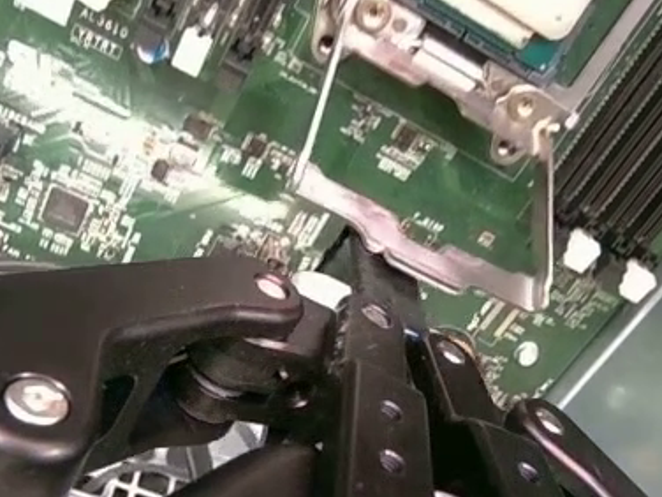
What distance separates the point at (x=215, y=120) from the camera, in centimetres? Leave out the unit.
18.8

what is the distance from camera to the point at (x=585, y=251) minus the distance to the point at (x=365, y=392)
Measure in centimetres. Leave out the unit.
9.7

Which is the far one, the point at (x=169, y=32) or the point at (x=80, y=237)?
point at (x=80, y=237)

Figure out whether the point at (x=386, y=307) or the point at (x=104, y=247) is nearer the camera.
point at (x=386, y=307)

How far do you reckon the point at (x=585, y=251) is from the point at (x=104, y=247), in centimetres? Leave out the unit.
13.5

